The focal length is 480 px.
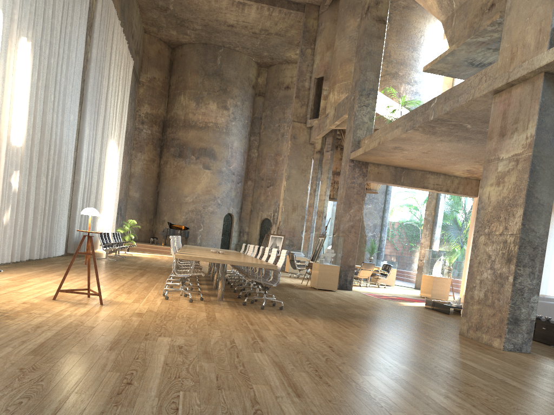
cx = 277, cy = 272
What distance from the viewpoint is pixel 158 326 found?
5.40 metres

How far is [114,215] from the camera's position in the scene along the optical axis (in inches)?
849

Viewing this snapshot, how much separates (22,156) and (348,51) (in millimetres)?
12524

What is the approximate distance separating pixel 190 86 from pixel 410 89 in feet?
45.2

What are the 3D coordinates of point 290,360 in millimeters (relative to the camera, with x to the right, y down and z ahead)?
(132, 851, 4544)

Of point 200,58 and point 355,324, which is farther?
point 200,58

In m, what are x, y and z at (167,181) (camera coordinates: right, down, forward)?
(-6.16, -5.12, 26.88)

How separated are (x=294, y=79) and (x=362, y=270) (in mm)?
15379

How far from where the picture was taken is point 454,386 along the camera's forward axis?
171 inches

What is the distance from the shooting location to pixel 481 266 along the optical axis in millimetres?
7336

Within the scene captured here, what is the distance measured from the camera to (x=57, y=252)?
1285cm

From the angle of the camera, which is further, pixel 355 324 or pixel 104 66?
pixel 104 66

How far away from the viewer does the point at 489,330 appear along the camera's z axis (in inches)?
274

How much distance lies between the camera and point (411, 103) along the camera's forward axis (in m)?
13.4

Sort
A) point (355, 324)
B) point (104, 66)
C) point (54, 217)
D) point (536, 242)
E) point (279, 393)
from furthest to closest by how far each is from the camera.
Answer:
point (104, 66)
point (54, 217)
point (355, 324)
point (536, 242)
point (279, 393)

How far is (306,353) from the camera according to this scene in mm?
4934

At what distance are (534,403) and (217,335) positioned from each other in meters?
3.15

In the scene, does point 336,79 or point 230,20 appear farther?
point 230,20

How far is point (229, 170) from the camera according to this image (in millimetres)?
26994

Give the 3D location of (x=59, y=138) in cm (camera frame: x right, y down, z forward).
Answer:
(-550, -337, 1201)

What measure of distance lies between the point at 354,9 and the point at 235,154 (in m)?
11.4

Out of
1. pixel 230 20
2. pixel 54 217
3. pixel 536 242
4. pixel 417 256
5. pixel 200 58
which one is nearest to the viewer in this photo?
pixel 536 242

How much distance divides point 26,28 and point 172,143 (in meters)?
17.8
